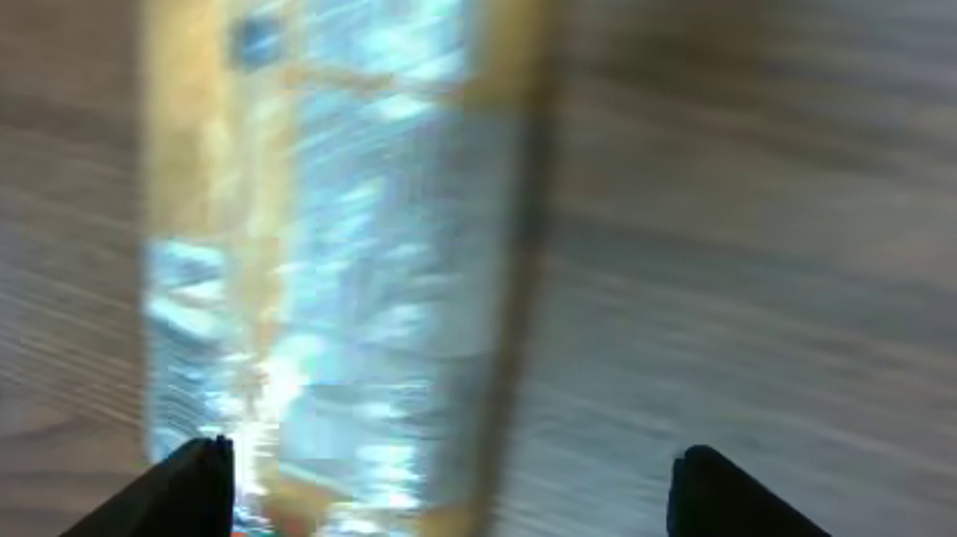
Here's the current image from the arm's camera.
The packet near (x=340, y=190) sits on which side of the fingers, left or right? Confirmed: left.
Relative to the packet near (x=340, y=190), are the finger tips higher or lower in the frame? The finger tips are lower in the frame.
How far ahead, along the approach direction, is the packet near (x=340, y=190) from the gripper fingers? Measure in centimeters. About 5.1 cm.
